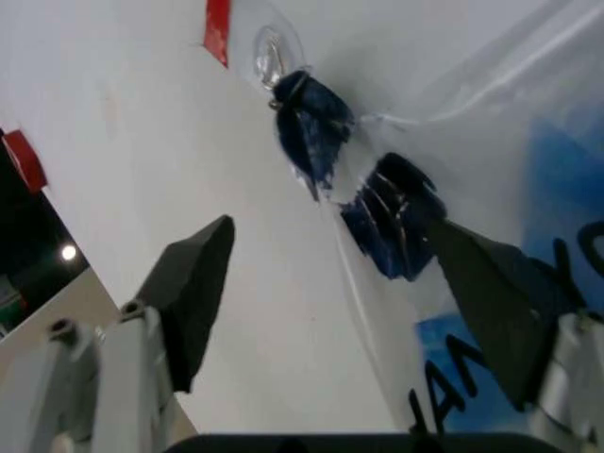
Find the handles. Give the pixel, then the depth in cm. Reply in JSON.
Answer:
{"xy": [392, 222], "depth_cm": 15.6}

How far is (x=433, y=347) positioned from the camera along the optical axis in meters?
0.170

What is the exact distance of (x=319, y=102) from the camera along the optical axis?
151mm

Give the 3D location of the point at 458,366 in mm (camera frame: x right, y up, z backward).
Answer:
(85, -55, -162)

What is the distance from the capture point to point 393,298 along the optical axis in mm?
185

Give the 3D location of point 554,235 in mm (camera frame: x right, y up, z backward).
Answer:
(100, -2, -118)

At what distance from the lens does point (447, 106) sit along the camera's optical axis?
12.9 cm

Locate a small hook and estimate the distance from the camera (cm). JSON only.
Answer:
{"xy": [270, 52], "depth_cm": 18.2}

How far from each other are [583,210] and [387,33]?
92 mm

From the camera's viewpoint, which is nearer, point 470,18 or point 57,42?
point 470,18

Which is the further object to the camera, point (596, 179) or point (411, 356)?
point (411, 356)

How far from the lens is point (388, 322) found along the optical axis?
195 mm

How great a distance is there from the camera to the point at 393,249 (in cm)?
15.9

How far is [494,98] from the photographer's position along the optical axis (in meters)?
0.117

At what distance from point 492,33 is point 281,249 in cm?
17.4

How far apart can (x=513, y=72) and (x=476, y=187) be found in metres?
0.037

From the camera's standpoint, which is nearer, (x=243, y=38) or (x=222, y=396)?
(x=243, y=38)

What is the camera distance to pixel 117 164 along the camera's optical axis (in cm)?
42.0

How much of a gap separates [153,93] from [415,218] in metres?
0.260
